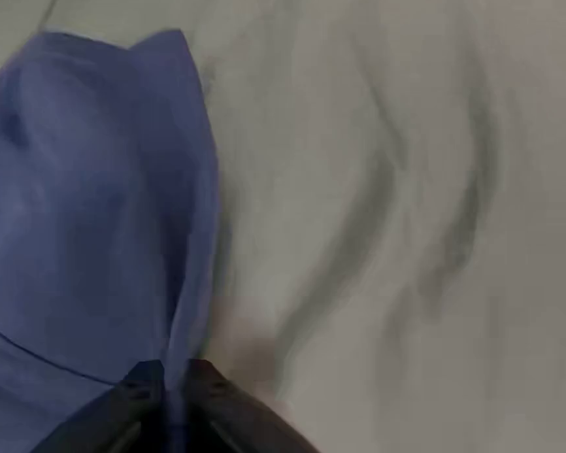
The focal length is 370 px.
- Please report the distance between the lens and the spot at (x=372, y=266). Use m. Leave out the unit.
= 0.144
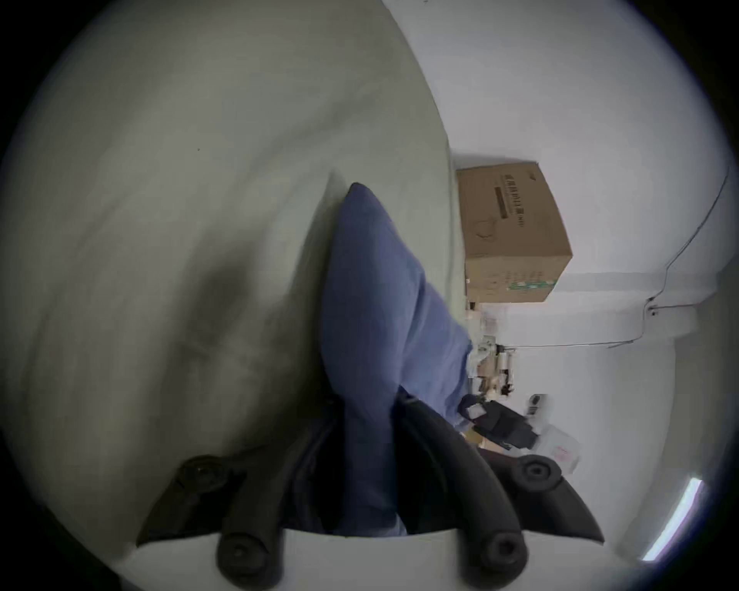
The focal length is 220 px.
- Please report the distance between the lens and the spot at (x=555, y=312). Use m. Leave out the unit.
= 2.125
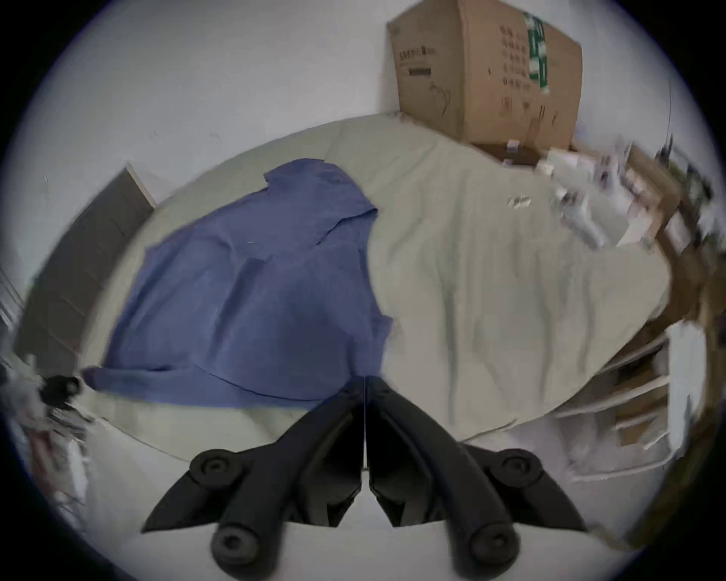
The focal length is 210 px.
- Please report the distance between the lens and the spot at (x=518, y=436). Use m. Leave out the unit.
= 0.125
